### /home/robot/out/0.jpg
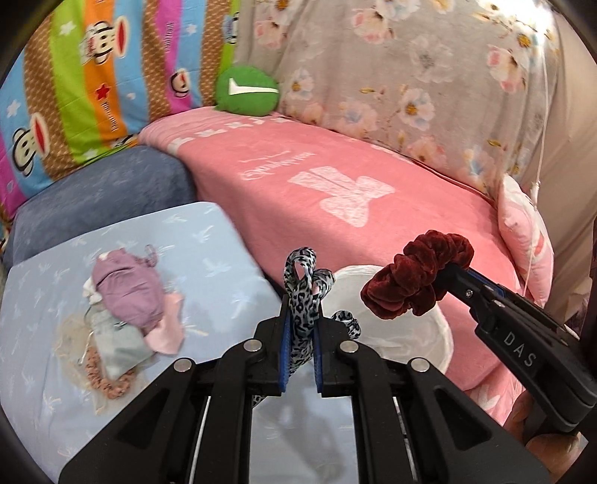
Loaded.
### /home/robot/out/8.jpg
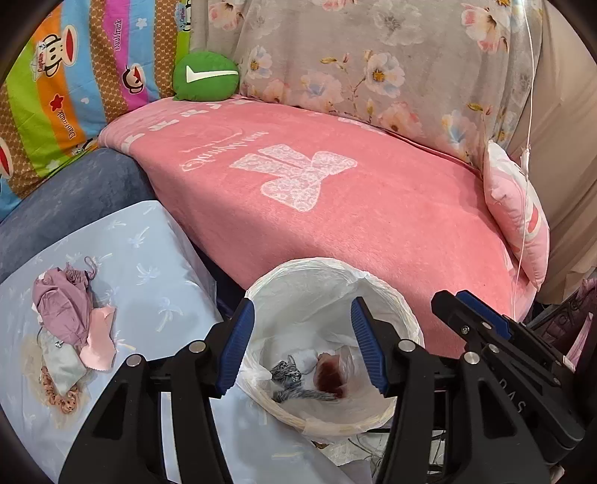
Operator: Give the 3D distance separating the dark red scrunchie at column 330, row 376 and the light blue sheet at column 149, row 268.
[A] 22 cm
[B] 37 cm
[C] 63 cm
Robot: B
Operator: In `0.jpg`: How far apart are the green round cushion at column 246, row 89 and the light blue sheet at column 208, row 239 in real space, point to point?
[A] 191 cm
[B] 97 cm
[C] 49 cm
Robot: B
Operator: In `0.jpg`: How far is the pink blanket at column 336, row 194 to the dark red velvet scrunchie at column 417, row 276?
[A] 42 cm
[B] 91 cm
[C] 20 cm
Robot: A
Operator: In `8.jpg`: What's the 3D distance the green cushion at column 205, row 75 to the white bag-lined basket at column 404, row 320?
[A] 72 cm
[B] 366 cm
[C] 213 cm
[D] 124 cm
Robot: D
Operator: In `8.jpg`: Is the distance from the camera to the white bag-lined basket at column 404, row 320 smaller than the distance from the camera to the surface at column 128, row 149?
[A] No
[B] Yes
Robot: B
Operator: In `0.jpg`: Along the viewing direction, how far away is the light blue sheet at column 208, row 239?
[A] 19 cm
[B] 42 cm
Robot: B
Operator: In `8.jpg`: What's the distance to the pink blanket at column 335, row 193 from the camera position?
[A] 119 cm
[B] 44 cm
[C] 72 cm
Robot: B
